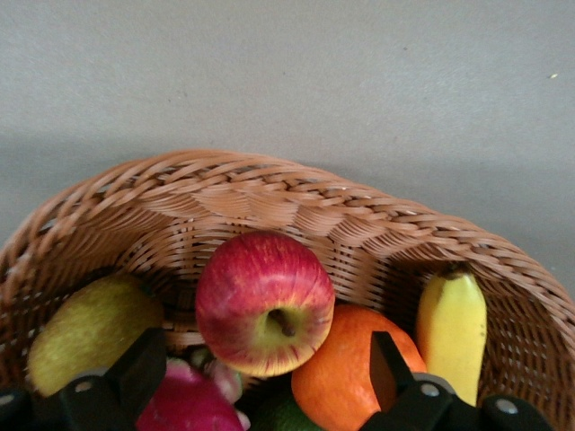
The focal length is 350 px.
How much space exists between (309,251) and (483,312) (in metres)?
0.100

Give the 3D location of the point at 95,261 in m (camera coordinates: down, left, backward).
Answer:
(0.023, 0.104, -0.184)

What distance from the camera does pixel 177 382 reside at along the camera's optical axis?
0.589ft

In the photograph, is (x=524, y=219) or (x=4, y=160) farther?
(x=524, y=219)

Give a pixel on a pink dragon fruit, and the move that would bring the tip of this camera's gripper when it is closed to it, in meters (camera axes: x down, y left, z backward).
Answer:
(184,403), offset (0.028, 0.041, -0.004)

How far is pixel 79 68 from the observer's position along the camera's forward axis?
0.194 metres

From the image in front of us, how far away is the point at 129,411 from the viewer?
0.118 m

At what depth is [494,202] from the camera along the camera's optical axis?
0.236 meters

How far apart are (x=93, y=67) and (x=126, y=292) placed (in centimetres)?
12.7

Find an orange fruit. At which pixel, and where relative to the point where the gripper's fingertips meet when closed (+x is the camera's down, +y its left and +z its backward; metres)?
[347,377], offset (0.018, -0.039, -0.011)

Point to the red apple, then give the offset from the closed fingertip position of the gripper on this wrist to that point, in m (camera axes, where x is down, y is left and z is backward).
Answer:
(265,302), offset (-0.025, 0.001, 0.007)

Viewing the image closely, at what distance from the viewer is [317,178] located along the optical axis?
0.158 meters

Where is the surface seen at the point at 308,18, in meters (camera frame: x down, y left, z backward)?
(-0.115, -0.010, -0.197)

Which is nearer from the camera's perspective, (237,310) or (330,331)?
(237,310)

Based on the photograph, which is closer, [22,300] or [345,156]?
[22,300]

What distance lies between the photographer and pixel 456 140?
0.223 m

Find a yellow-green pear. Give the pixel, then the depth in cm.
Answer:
(90, 328), 16.1 cm

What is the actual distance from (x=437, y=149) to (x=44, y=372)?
0.248 metres

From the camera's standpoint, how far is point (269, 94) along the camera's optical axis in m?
0.206

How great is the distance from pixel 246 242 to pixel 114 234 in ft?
0.221

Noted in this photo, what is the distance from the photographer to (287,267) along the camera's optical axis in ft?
0.526
